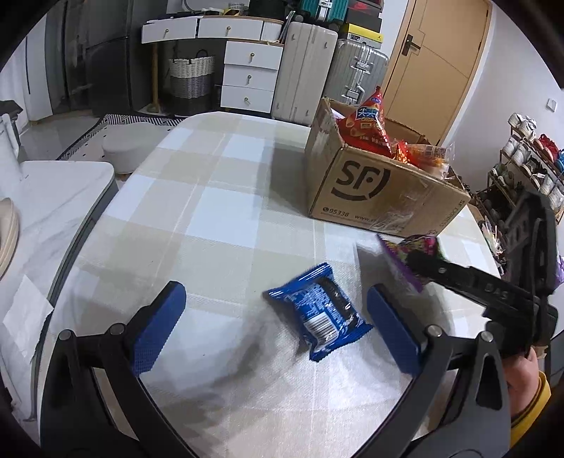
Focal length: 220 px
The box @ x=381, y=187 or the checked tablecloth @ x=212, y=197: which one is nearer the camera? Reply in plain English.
Of the box @ x=381, y=187 and the checked tablecloth @ x=212, y=197, the one in front from the camera's view is the box.
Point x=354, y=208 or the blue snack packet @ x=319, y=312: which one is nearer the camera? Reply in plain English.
Of point x=354, y=208 and the blue snack packet @ x=319, y=312, the one in front from the camera's view is the blue snack packet @ x=319, y=312.
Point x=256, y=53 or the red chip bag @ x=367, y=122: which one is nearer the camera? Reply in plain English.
Of point x=256, y=53 and the red chip bag @ x=367, y=122, the one in front from the camera's view is the red chip bag @ x=367, y=122.
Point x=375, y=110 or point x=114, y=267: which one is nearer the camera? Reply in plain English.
Of point x=375, y=110 and point x=114, y=267, the one in front from the camera's view is point x=114, y=267.
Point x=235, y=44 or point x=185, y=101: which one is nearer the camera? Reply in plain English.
Of point x=235, y=44 and point x=185, y=101, the one in front from the camera's view is point x=235, y=44.
